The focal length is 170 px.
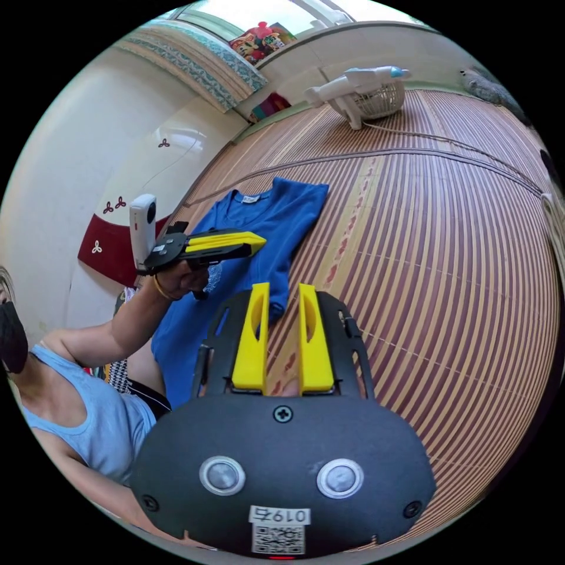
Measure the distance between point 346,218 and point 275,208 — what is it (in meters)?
0.220

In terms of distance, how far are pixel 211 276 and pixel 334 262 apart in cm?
38.9

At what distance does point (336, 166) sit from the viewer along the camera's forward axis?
359 millimetres

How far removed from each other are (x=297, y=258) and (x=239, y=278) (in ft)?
0.535

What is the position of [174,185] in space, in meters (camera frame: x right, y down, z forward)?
(-1.071, -1.019, 1.251)

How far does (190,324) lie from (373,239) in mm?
548

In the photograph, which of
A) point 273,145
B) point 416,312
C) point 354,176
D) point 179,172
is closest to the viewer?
point 416,312

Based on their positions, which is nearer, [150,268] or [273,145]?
[150,268]

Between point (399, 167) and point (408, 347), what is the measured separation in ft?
1.158

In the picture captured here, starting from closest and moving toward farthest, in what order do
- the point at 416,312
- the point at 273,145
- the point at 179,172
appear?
1. the point at 416,312
2. the point at 273,145
3. the point at 179,172

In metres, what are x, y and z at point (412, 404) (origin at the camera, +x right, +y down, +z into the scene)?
(0.149, 0.133, 0.126)

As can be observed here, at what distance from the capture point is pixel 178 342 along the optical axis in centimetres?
51.1

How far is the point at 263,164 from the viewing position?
0.632 metres

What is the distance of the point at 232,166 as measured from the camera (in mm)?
968

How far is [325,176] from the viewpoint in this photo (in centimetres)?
36.7

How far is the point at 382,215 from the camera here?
239mm

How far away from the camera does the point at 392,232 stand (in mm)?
220

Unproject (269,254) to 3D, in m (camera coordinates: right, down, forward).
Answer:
(-0.027, -0.073, 0.356)

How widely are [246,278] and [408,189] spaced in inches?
15.41

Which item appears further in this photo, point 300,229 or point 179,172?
point 179,172

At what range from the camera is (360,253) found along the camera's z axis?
243 mm

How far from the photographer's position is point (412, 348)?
153 millimetres
